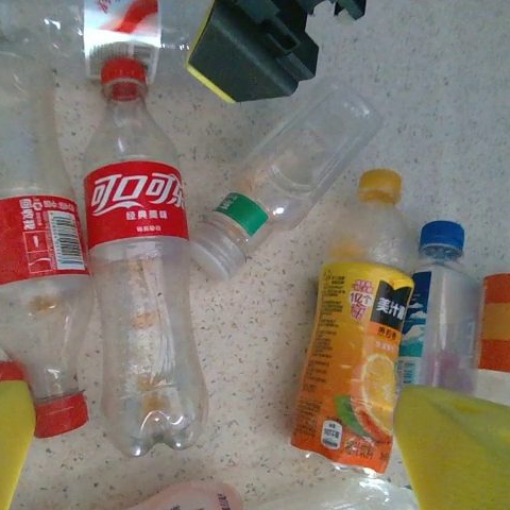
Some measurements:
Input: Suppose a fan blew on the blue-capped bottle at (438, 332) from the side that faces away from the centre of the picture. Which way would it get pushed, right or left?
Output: left
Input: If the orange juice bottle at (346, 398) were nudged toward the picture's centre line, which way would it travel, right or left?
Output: left
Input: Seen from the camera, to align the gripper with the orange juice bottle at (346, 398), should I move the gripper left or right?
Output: right
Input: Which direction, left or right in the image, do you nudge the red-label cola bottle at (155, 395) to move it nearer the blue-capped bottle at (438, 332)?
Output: right
